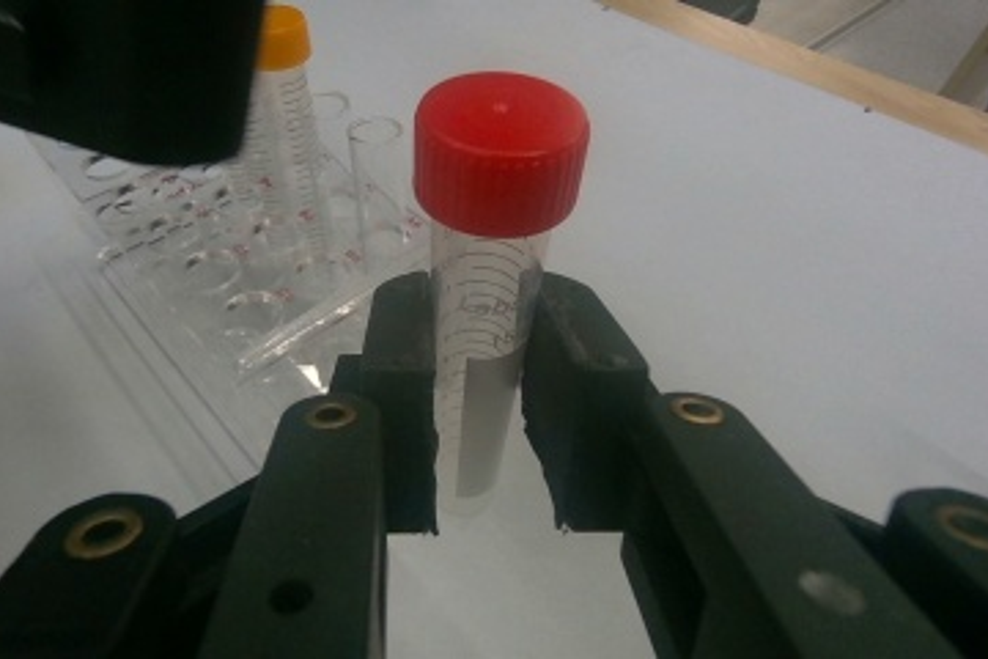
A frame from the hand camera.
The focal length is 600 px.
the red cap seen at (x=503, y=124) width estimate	1.7 cm
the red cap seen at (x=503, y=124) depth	5.9 cm
